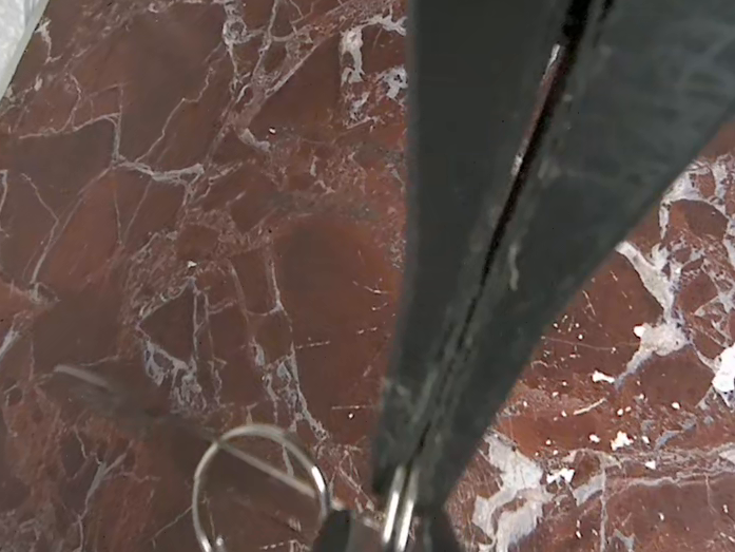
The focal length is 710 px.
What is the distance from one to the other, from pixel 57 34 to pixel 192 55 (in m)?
0.162

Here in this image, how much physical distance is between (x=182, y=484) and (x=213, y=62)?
29.4 cm

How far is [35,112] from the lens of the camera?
593 millimetres

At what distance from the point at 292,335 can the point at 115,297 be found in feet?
0.446

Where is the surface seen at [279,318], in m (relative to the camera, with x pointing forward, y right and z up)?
(0.435, -0.051, -0.020)

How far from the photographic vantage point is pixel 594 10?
2.92 inches

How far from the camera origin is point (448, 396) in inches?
3.68

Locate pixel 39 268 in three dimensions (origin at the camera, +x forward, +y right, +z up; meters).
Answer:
(0.517, -0.232, 0.009)

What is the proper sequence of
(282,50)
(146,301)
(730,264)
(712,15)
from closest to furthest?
(712,15)
(730,264)
(146,301)
(282,50)

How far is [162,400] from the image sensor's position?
439mm

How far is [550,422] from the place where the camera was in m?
0.360

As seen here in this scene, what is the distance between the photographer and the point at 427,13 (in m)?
0.078

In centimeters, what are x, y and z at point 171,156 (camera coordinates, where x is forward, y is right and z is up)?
(51.9, -14.3, 8.4)

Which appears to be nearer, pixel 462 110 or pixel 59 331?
pixel 462 110

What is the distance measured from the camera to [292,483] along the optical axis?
393 millimetres

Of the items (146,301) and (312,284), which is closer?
(312,284)

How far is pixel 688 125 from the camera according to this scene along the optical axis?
0.074m

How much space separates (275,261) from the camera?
451 mm

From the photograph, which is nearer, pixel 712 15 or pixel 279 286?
pixel 712 15

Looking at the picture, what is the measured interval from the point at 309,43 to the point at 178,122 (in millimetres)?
114

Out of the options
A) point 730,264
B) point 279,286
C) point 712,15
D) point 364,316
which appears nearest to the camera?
point 712,15

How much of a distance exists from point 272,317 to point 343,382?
0.203 feet

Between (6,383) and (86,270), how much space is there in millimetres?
80
